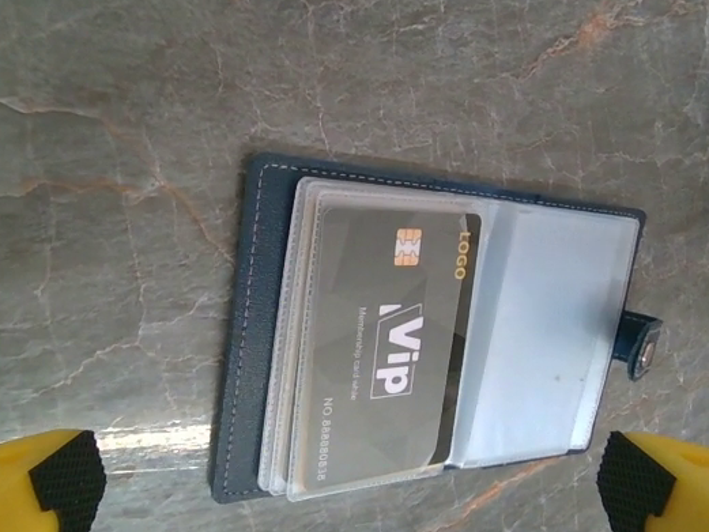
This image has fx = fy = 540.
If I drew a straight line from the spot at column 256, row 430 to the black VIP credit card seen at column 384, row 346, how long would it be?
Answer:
approx. 5 cm
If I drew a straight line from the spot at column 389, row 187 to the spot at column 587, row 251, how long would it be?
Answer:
approx. 8 cm
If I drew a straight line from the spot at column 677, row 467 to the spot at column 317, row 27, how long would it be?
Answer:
approx. 13 cm
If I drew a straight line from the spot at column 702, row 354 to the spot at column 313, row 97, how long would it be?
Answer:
approx. 23 cm
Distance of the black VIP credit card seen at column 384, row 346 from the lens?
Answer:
approx. 16 cm
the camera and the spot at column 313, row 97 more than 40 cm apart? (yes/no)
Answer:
no
